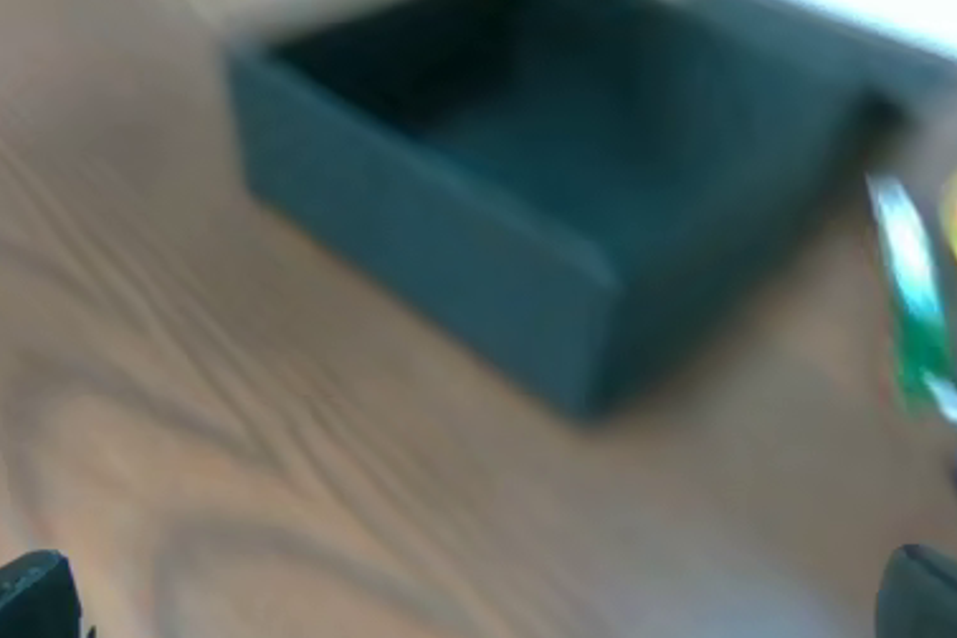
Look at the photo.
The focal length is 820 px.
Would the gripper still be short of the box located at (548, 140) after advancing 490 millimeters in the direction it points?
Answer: no
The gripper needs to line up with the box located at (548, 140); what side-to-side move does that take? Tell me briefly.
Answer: About 41 millimeters right.
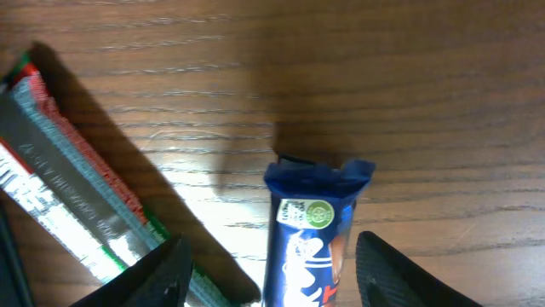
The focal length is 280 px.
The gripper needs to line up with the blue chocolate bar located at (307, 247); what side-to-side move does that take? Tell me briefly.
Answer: About 14 millimeters right.
